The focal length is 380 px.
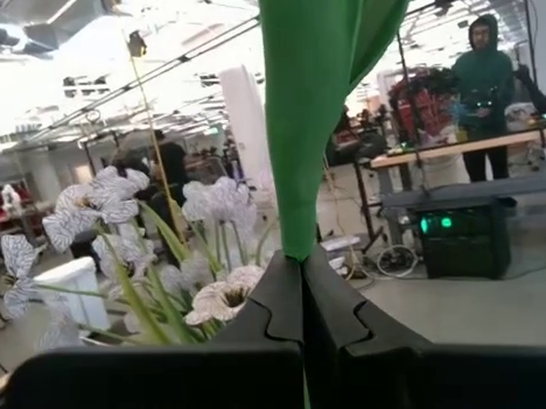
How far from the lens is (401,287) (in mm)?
2915

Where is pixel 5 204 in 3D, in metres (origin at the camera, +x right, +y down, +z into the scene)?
(-2.928, 0.000, 4.014)

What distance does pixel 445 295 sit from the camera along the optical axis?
266.2cm

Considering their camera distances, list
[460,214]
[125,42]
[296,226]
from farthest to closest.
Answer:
[125,42] → [460,214] → [296,226]

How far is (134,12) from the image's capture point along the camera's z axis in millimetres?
4188

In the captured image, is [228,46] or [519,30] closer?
[519,30]

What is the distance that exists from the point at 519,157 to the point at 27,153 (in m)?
4.883

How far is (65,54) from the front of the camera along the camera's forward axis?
4.218 meters

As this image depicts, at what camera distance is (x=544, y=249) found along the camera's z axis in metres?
3.021

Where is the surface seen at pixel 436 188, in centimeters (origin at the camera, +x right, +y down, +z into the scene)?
(138.8, -13.9, 323.9)

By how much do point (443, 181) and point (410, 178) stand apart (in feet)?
0.915

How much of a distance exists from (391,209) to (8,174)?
4044 millimetres

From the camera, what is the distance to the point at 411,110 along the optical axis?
3.172 metres

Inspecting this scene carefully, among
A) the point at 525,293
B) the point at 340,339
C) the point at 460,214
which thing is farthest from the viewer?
the point at 460,214

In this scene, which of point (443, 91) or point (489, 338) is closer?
point (489, 338)

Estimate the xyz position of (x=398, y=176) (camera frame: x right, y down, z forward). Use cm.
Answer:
(115.4, -25.9, 351.9)

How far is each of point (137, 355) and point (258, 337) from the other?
0.029 metres

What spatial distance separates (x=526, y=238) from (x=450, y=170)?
88.5cm

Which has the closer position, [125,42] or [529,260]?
[529,260]

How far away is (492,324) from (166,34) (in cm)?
425.2

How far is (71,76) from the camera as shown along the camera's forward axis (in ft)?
14.072

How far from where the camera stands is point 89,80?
14.365 feet

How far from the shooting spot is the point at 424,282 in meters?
2.924
